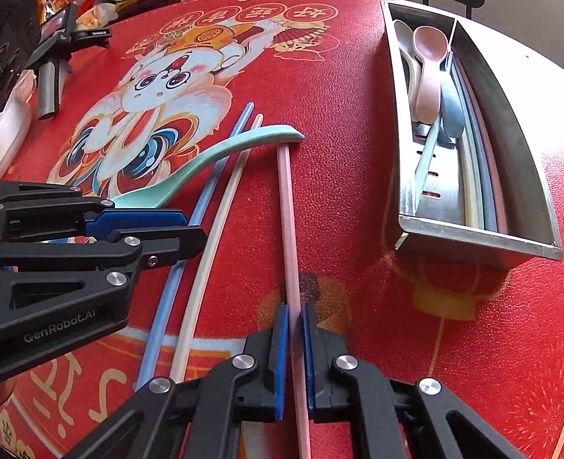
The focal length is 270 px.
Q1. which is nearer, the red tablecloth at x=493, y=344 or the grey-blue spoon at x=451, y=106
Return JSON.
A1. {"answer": "red tablecloth"}

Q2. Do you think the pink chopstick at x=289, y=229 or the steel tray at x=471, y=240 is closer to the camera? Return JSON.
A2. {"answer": "steel tray"}

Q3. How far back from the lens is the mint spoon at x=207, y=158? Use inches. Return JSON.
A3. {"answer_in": 6.0}

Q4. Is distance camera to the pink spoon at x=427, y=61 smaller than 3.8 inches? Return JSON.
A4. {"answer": false}

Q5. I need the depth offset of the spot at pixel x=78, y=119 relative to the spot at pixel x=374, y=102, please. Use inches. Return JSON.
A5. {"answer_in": 2.7}

